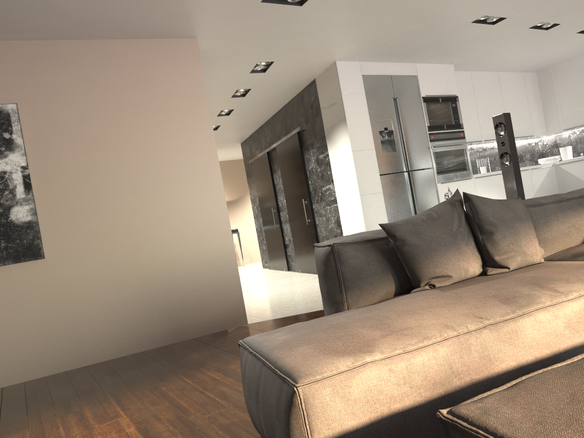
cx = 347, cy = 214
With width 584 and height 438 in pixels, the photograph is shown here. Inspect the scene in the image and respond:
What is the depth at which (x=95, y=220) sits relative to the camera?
12.8 feet

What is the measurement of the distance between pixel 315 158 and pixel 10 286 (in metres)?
3.80

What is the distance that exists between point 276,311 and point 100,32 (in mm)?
2758

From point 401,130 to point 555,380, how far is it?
5310mm

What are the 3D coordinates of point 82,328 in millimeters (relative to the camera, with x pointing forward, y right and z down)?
(3808, -2006, 867)

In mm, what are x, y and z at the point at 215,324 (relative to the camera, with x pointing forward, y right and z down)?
(4213, -1104, 930)

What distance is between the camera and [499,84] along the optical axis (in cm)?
760

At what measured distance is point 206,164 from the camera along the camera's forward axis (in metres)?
4.28

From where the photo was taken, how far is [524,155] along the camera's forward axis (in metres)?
8.30

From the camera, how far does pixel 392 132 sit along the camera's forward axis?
238 inches

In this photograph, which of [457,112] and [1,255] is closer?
[1,255]

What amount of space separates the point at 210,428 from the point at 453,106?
546cm

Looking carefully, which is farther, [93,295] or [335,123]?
[335,123]

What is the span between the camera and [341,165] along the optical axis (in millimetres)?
5948

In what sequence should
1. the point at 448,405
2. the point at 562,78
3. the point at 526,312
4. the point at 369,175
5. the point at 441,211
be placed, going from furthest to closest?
the point at 562,78
the point at 369,175
the point at 441,211
the point at 526,312
the point at 448,405

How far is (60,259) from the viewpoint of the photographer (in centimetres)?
378

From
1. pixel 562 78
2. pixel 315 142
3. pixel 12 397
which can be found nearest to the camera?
pixel 12 397

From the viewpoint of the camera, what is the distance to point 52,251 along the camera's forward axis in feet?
12.3

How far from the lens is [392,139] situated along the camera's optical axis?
6050mm

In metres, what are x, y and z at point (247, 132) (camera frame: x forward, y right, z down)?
(8.89, -1.77, -1.44)

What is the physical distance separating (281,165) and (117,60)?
3.85m

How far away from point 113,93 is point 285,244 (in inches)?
184

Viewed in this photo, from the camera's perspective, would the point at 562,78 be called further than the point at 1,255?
Yes
